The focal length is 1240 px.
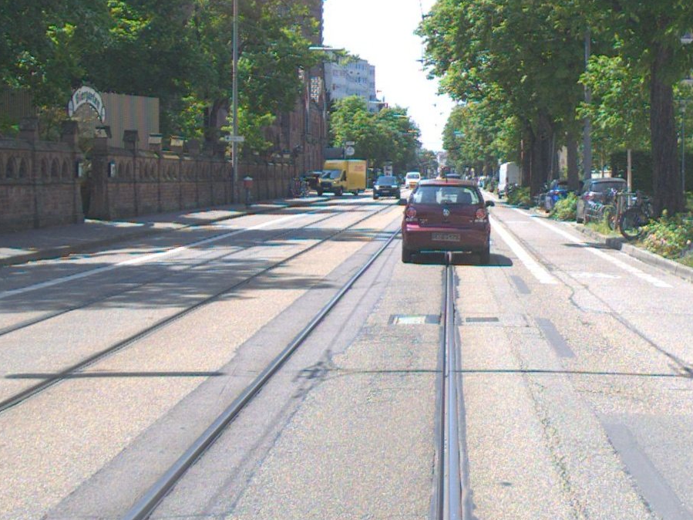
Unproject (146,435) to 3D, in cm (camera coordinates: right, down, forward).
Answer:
(-119, 100, 773)

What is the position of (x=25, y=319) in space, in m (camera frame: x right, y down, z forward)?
(-3.46, 0.61, 14.04)

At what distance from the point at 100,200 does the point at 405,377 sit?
32.7 m

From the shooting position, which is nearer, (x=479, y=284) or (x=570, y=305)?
(x=570, y=305)

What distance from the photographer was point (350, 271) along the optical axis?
845 inches

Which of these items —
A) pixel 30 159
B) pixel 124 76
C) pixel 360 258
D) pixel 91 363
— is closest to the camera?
pixel 91 363

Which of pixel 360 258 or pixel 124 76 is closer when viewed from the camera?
pixel 360 258

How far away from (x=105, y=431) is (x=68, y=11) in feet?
107

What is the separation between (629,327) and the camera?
42.3 feet

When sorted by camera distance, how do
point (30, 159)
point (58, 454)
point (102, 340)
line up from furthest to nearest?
point (30, 159)
point (102, 340)
point (58, 454)

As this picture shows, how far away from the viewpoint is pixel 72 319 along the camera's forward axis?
13889mm

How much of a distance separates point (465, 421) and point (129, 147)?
125 ft

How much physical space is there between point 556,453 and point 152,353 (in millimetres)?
5148

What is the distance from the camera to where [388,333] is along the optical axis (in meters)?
12.3

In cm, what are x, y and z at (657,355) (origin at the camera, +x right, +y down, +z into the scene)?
(275, 81, 1089)

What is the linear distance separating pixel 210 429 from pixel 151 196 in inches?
1560

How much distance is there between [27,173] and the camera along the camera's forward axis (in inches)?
1338

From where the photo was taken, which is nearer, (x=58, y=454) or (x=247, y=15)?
(x=58, y=454)

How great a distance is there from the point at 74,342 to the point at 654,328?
5.82m

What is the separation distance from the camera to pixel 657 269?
21.4m

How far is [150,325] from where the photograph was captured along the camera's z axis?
13.1 metres

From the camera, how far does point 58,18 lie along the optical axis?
39.0 metres

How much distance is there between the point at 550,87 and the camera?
154ft
